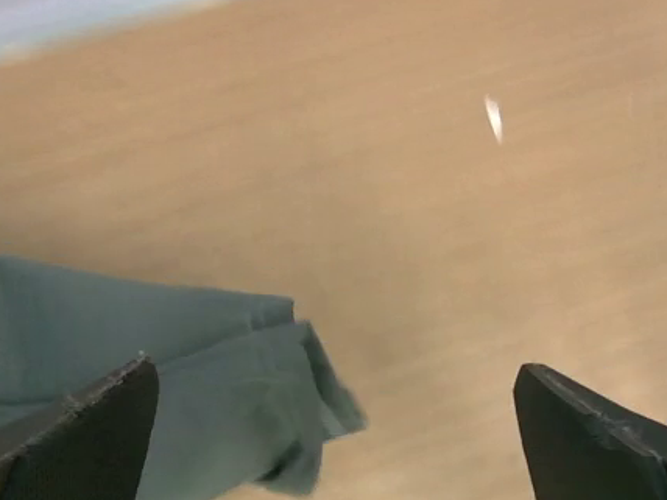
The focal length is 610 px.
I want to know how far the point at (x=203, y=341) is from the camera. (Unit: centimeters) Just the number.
44.9
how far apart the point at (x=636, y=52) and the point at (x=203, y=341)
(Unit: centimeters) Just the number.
46.6
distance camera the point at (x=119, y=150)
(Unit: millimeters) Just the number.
548
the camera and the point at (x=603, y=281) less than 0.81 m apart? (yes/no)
yes
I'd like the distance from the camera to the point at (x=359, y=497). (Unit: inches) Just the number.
17.8
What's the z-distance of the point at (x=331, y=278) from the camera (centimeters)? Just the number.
50.6
